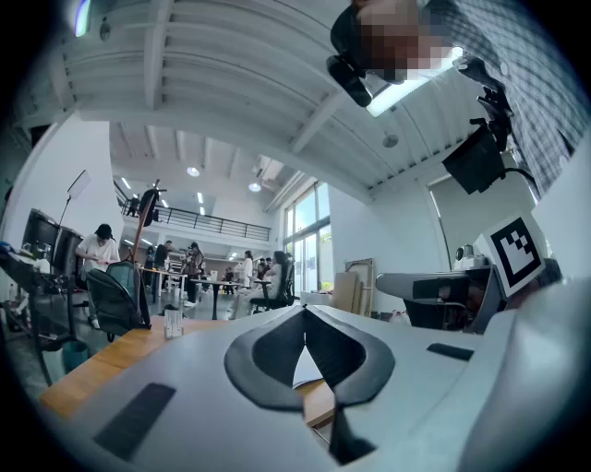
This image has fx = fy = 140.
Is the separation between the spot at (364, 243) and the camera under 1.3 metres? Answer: no
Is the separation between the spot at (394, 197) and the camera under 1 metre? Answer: no
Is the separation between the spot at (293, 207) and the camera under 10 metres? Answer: yes
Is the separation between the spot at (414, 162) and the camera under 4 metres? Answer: yes
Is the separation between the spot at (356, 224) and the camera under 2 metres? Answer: no
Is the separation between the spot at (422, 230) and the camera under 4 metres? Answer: yes
